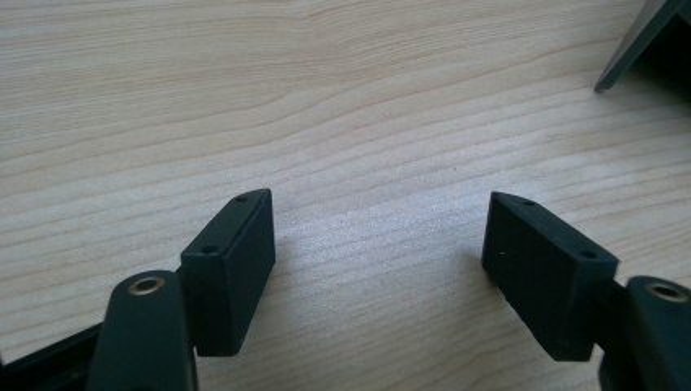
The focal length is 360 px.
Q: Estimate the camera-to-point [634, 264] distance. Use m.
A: Looks like 0.110m.
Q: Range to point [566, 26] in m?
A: I'd say 0.166m.
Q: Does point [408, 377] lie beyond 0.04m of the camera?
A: yes
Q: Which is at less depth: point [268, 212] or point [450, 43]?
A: Closer: point [268, 212]
